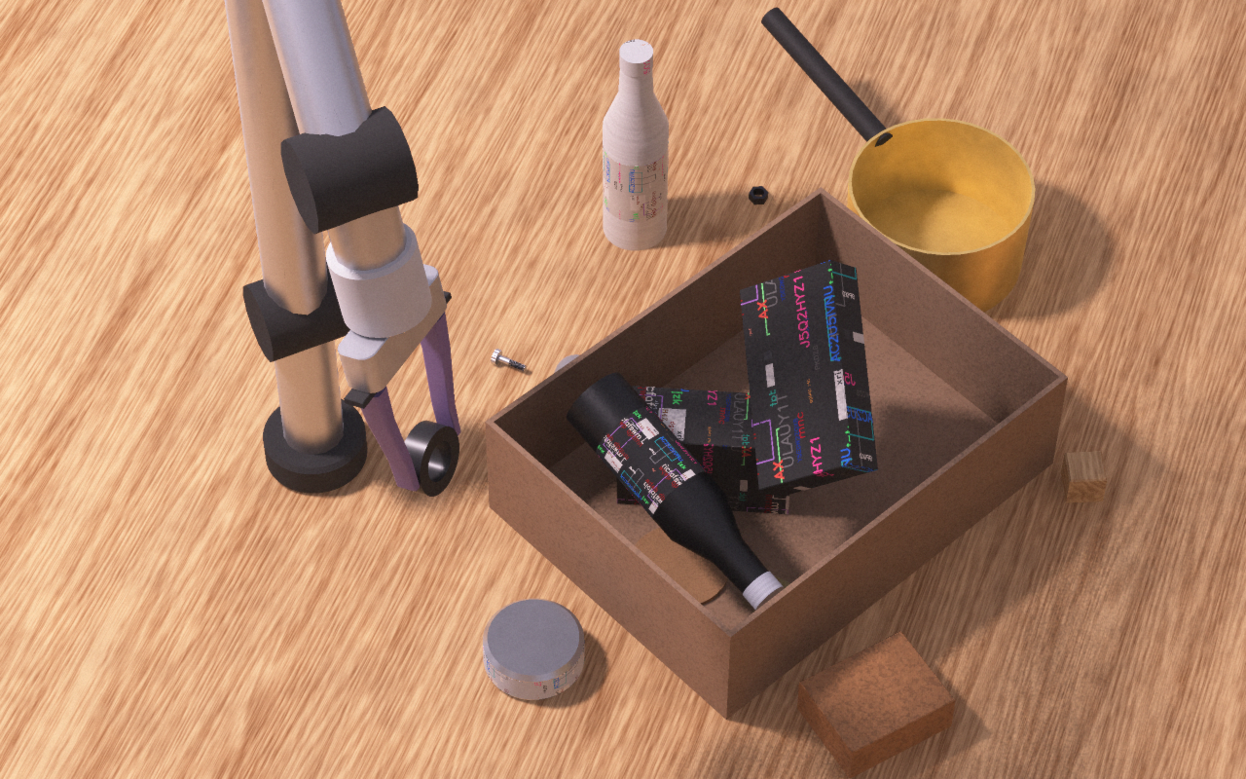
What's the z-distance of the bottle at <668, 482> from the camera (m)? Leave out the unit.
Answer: 2.63
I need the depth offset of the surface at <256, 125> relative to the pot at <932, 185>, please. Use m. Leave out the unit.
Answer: -0.55
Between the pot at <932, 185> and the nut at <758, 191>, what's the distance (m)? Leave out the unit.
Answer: 0.16
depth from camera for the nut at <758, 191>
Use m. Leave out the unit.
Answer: 3.01
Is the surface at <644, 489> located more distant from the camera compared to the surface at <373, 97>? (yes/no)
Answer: no
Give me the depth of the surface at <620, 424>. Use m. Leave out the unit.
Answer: 2.65
